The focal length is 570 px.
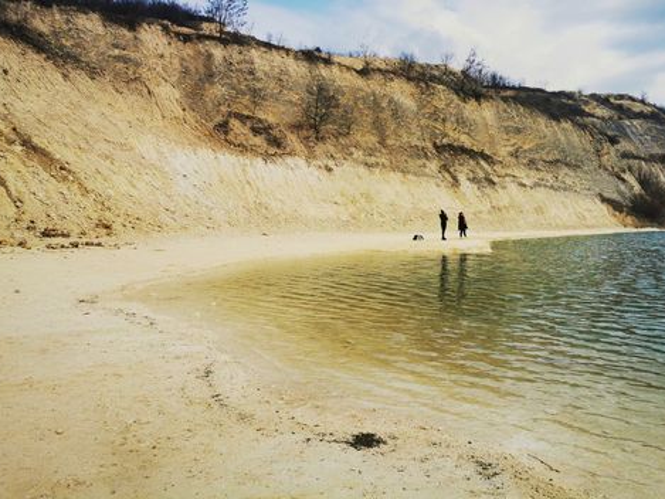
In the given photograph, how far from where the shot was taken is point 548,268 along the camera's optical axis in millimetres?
19366

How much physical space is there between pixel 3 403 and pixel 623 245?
32.0 m

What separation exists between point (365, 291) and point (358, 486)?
988 cm

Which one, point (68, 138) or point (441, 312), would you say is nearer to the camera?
point (441, 312)

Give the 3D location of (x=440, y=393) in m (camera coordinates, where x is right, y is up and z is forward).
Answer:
(1.25, -1.67, 6.50)

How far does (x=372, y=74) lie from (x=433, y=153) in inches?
347

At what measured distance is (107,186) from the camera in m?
27.6

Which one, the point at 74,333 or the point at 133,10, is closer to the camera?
the point at 74,333

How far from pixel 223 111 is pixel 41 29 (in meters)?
11.1

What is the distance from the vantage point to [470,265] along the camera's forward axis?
20108 millimetres

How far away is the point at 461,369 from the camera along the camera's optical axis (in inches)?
293

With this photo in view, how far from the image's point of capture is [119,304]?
1133 centimetres

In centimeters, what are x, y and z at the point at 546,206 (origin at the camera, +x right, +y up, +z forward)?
(1868, 377, 4821)

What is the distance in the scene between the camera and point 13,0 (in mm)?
34800

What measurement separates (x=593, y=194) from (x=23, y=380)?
55037 mm

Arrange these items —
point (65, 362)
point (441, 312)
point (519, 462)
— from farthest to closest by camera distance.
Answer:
point (441, 312)
point (65, 362)
point (519, 462)

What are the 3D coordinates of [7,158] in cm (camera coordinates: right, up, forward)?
(-1324, 374, 2426)

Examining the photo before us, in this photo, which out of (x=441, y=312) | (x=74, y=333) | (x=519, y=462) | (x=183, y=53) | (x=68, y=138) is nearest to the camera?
(x=519, y=462)

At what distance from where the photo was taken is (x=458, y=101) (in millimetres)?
51557

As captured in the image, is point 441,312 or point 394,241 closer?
point 441,312

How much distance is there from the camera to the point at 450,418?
5719 millimetres

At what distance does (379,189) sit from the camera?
4049 cm

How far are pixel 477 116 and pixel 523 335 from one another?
45861 millimetres
